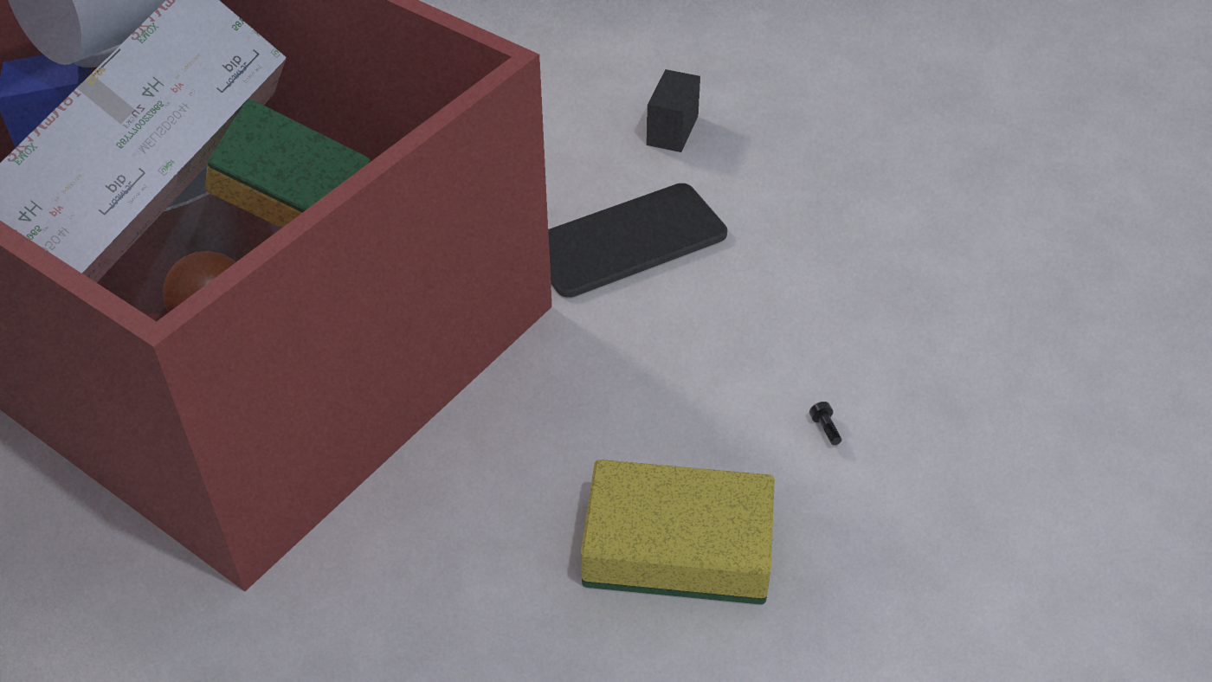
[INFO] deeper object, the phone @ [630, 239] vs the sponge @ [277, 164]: The phone.
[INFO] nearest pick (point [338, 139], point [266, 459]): Point [266, 459].
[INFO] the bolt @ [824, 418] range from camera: 0.891 meters.
